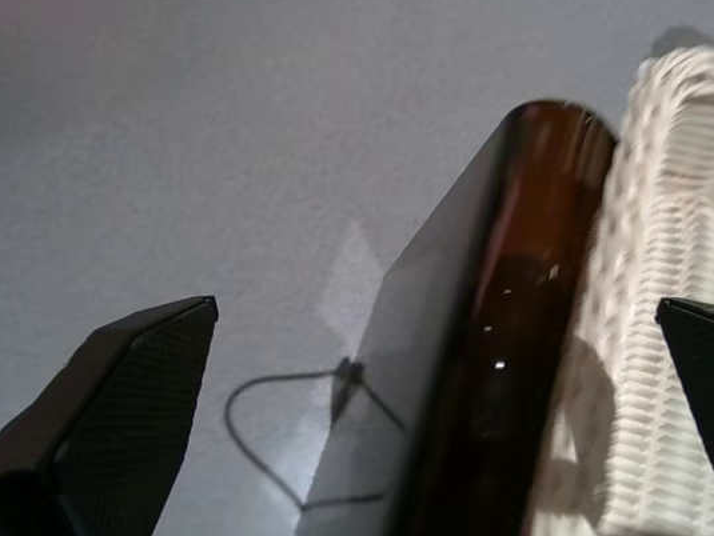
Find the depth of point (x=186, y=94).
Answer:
The depth is 67.5 centimetres.
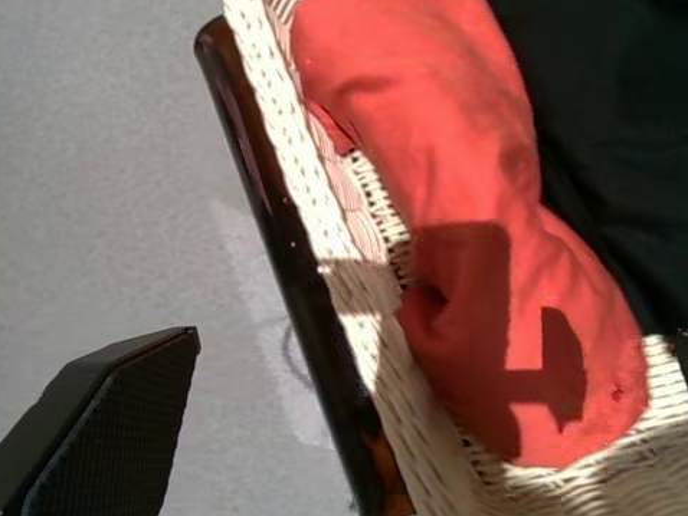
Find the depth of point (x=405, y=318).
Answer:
The depth is 23.9 centimetres.
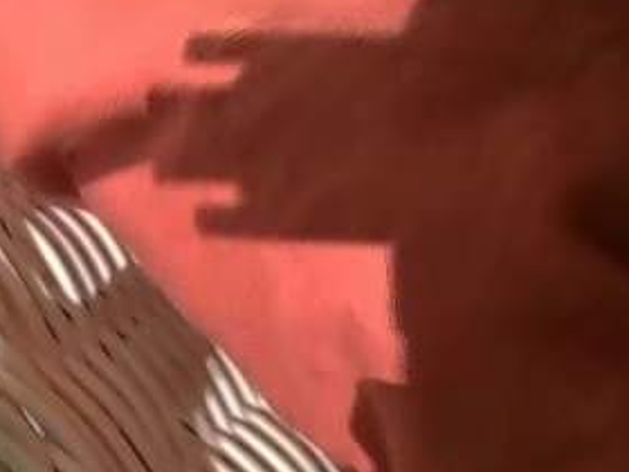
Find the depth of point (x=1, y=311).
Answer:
The depth is 13.0 centimetres.
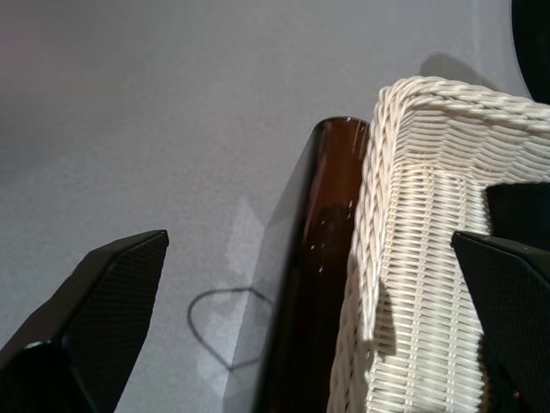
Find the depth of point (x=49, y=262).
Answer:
The depth is 59.2 centimetres.
